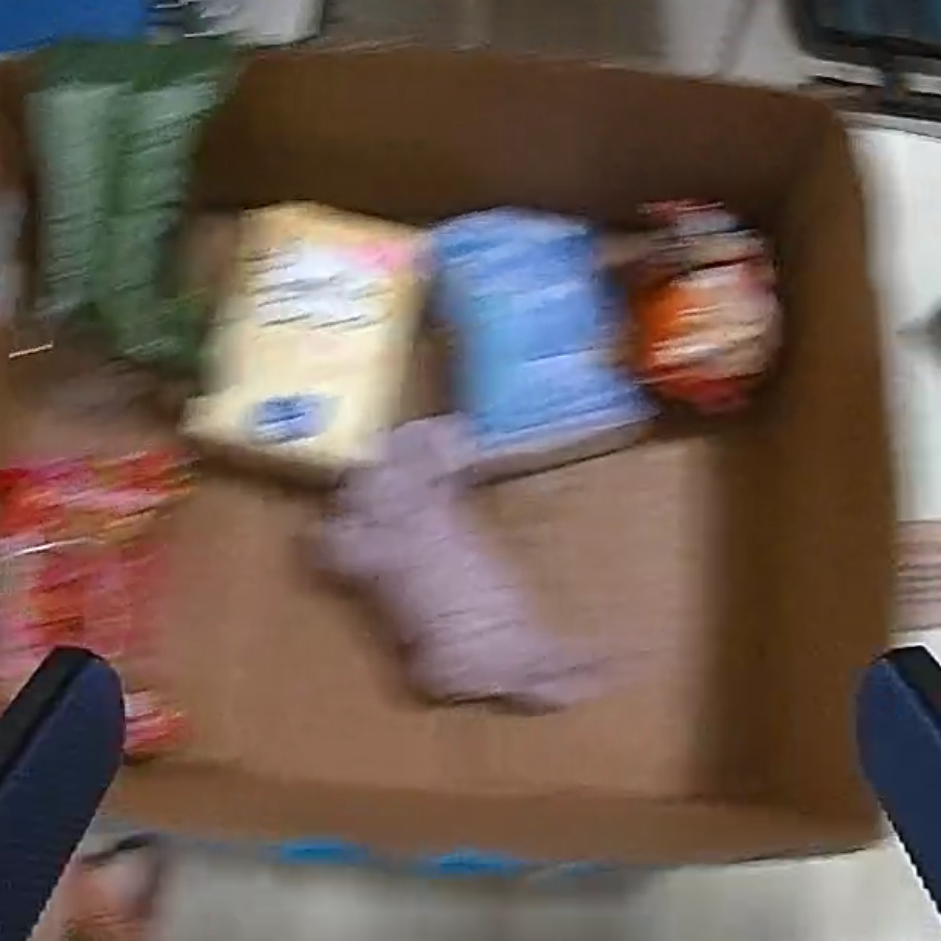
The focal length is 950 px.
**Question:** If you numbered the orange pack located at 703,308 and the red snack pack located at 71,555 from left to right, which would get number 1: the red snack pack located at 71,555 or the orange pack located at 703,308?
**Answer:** the red snack pack

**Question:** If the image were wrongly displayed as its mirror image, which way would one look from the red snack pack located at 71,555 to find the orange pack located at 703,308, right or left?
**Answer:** left

